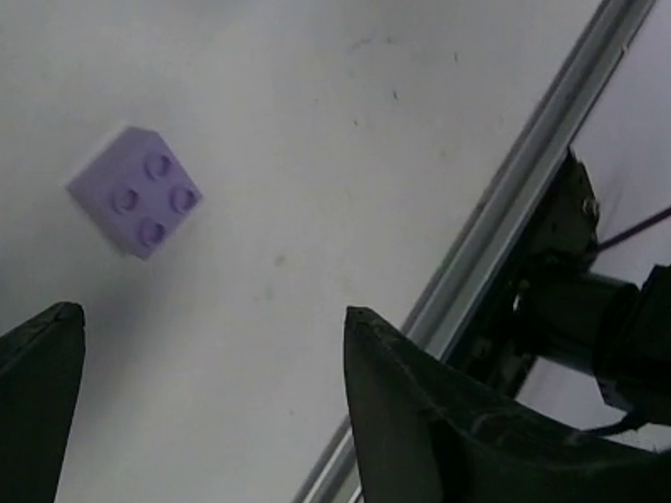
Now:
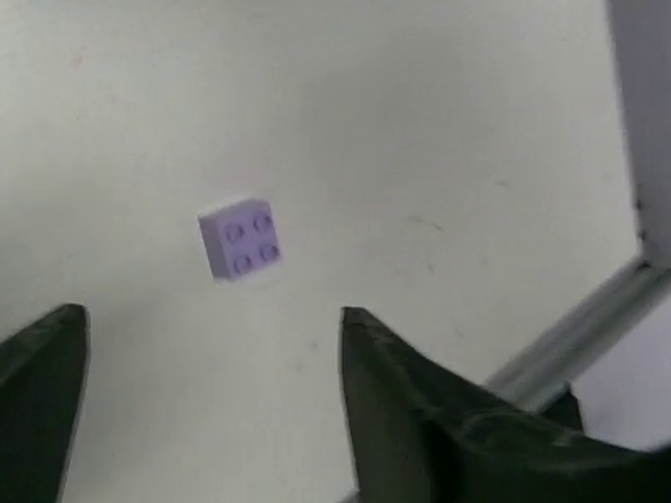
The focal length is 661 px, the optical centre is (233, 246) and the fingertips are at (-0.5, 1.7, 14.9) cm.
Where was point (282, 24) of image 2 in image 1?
out of view
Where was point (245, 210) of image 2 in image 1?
[128, 155]
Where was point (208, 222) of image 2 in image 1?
[82, 190]
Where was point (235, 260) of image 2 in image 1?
[139, 231]
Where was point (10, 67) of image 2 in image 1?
out of view
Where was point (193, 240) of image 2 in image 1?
[68, 217]
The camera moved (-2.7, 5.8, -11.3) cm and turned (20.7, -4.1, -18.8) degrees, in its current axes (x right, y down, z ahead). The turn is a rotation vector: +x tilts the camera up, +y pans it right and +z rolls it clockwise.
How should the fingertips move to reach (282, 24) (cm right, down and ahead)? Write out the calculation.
Match in image 1: out of view, so can't triangulate
Depth by eye ≈ 34.1 cm
Right of the camera = (x − centre x) × depth ÷ focal length = (282 − 233) × 34.1 ÷ 661 = 2.5 cm
Down from the camera = (y − centre y) × depth ÷ focal length = (24 − 246) × 34.1 ÷ 661 = -11.5 cm
From the fingertips = (right, down, depth) − fingertips = (2.5, -11.5, 34.1) − (-0.5, 1.7, 14.9) = (3.0, -13.2, 19.2) cm
Would the fingertips close on that exact spot? no
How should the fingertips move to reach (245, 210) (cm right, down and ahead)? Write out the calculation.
Match in image 1: (128, 155)
Lens distortion: small
Without the rotation = (128, 155) rotated by (-20.7, 4.1, 18.8) degrees = (171, 371)
Shift in y = 371 − 210 = 161 px
Pixels from centre = 371 − 246 = 125 px
Depth = (focal length × move down − pixels from centre × move ahead) ÷ shift = (661 × 5.8 − 125 × (-11.3)) ÷ 161 = (3833.8 − (-1412.5)) ÷ 161 = 5246.3 ÷ 161 = 32.6 cm
Right of the camera = (x − centre x) × depth ÷ focal length = (245 − 233) × 32.6 ÷ 661 = 0.6 cm
Down from the camera = (y − centre y) × depth ÷ focal length = (210 − 246) × 32.6 ÷ 661 = -1.8 cm
From the fingertips = (right, down, depth) − fingertips = (0.6, -1.8, 32.6) − (-0.5, 1.7, 14.9) = (1.1, -3.5, 17.7) cm
Would the fingertips close on that exact spot? no
